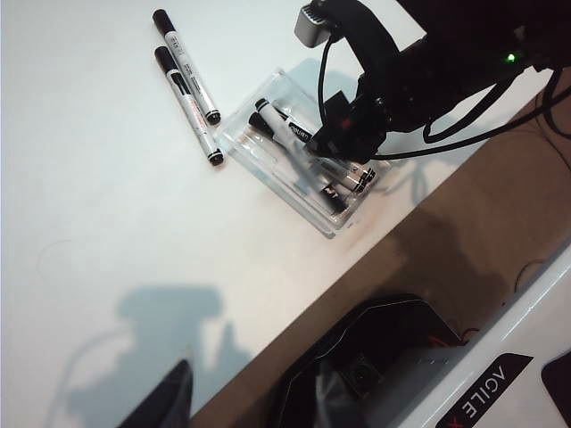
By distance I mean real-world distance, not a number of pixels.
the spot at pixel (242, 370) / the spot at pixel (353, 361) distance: 71.8 centimetres
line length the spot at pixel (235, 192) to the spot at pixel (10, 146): 23.3 centimetres
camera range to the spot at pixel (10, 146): 41.6 centimetres
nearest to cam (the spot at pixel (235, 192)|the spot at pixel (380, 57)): The spot at pixel (380, 57)
